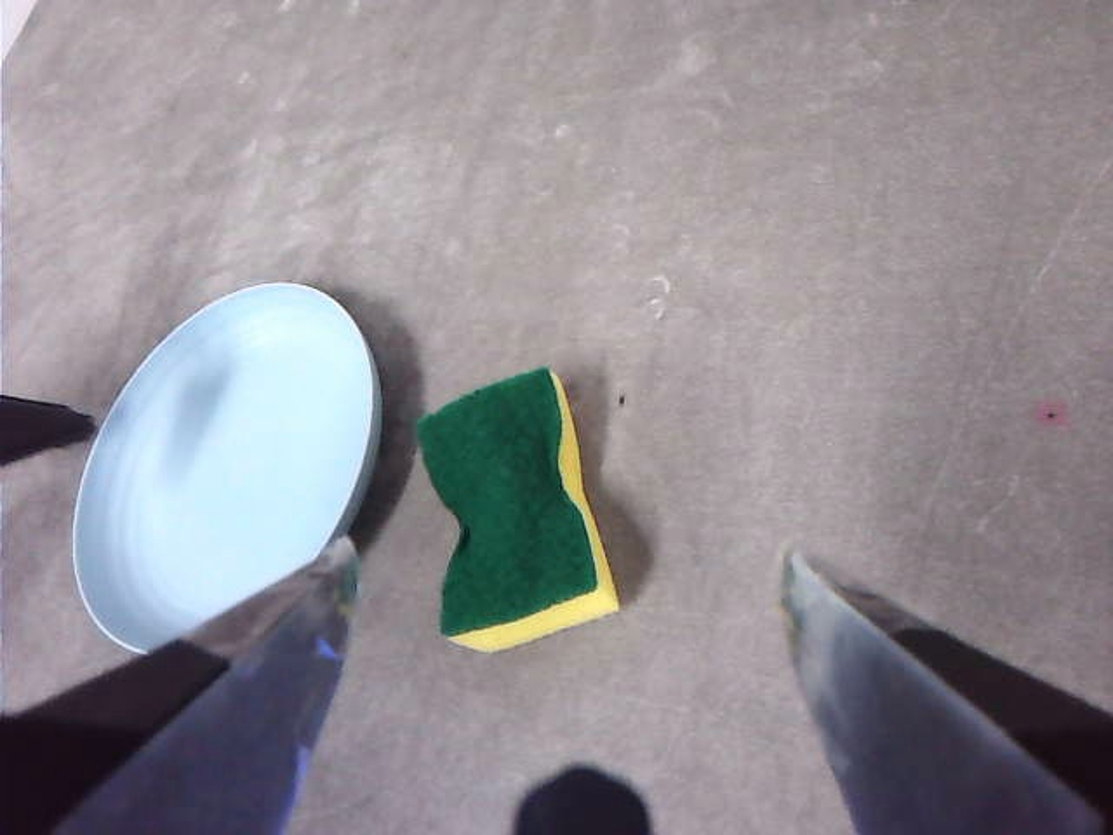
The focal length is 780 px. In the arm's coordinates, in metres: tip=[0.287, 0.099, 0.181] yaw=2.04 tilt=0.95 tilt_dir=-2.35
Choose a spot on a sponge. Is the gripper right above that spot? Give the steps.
Sponge: pixel (527, 578)
Going straight down, the gripper lands at: (765, 715)
Offset right in the image ≈ -0.075 m
Offset up in the image ≈ 0.046 m
Image right, in the arm's axes = (cos(yaw), sin(yaw)) = (cos(2.04), sin(2.04)) = (-0.452, 0.892)
Image up, in the arm's axes = (-sin(yaw), cos(yaw)) = (-0.892, -0.452)
Move = offset right · image right + offset up · image up = -0.075 · (-0.452, 0.892) + 0.046 · (-0.892, -0.452) = (-0.007, -0.088) m
New position = tip + move = (0.287, 0.099) + (-0.007, -0.088) = (0.280, 0.011) m
Length of the move = √((-0.007)² + (-0.088)²) = 0.088 m
Lined up (within 0.02 m)? 0.088 ≥ 0.02, so no
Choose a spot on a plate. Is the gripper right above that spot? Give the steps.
Plate: pixel (230, 465)
Going straight down, the gripper lands at: (765, 715)
Offset right in the image ≈ -0.276 m
Offset up in the image ≈ 0.142 m
Image right, in the arm's axes = (cos(yaw), sin(yaw)) = (cos(2.04), sin(2.04)) = (-0.452, 0.892)
Image up, in the arm's axes = (-sin(yaw), cos(yaw)) = (-0.892, -0.452)
Move = offset right · image right + offset up · image up = -0.276 · (-0.452, 0.892) + 0.142 · (-0.892, -0.452) = (-0.002, -0.310) m
New position = tip + move = (0.287, 0.099) + (-0.002, -0.310) = (0.285, -0.211) m
Length of the move = √((-0.002)² + (-0.310)²) = 0.310 m
Lined up (within 0.02 m)? 0.310 ≥ 0.02, so no
